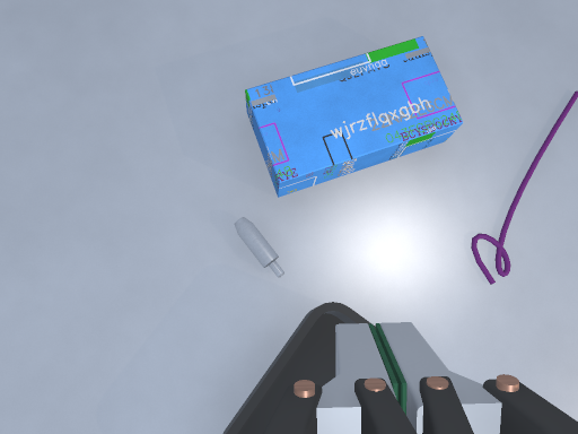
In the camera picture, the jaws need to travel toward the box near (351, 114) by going up.
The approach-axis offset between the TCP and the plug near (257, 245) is 17.1 cm.
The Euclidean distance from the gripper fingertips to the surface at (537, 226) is 24.6 cm.
